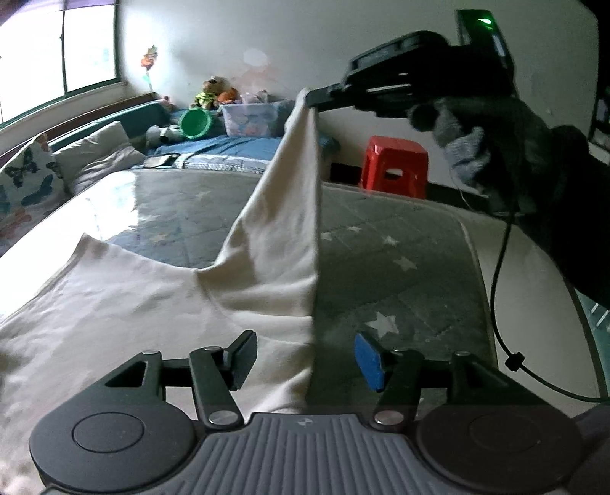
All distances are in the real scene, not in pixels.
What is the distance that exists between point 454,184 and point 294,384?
6.652ft

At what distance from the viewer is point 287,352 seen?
171 millimetres

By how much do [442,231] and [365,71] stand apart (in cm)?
21.6

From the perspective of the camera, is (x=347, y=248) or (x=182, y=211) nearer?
(x=347, y=248)

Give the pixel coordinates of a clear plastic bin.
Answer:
[251,119]

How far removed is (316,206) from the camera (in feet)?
0.78

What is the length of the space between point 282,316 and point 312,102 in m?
0.20

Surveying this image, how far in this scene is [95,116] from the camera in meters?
1.59

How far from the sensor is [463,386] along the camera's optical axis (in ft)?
0.22

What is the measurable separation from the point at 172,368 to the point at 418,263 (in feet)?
0.80

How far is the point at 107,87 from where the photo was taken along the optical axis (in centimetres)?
183.6

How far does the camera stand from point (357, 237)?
303 millimetres

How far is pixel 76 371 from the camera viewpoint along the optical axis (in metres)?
0.15

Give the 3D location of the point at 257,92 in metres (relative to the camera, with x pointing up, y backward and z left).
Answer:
(1.327, -1.830, 0.373)

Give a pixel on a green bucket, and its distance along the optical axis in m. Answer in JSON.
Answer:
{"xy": [196, 122], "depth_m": 1.804}

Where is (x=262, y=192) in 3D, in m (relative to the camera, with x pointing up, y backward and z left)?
(0.068, -0.249, 0.040)

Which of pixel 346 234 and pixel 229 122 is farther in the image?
pixel 229 122

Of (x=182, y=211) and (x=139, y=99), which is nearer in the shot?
(x=182, y=211)

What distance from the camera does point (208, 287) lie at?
215 millimetres
